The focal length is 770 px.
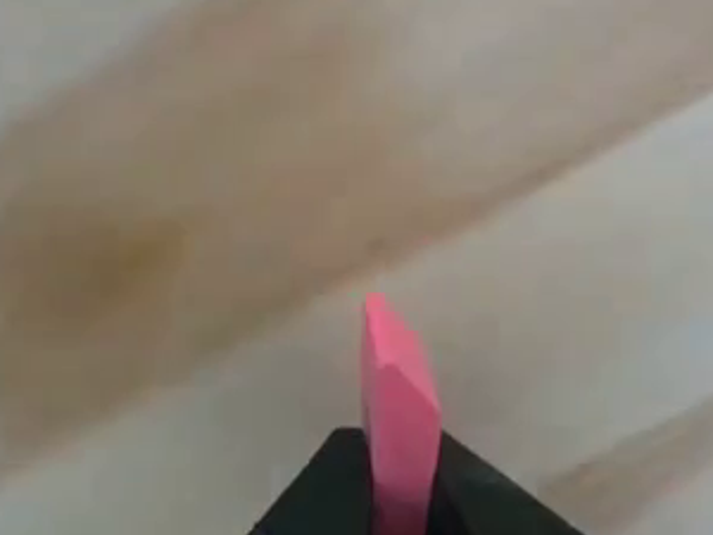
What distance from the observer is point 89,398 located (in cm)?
11.6

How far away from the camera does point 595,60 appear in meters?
0.112

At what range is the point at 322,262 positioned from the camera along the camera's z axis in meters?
0.115

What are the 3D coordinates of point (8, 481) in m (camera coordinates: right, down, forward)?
(-0.056, 0.034, 0.117)

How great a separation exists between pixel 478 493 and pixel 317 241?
4.7cm

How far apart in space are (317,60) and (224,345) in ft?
0.143

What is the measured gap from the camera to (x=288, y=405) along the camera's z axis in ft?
0.394

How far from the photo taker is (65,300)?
11.1 cm

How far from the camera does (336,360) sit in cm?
11.9

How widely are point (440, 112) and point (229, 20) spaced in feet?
0.103

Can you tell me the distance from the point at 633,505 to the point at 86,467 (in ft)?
0.307

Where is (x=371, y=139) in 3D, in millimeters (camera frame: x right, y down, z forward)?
(2, -18, 111)

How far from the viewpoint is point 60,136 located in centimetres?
10.5

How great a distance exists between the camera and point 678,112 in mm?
116

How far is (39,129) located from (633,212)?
87mm

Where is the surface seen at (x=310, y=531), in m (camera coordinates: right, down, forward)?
(-0.004, 0.025, 0.071)

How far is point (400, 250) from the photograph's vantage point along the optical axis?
0.116 metres

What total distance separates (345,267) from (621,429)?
0.182 feet

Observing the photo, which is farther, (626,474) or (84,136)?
(626,474)

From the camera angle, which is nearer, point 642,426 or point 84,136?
point 84,136
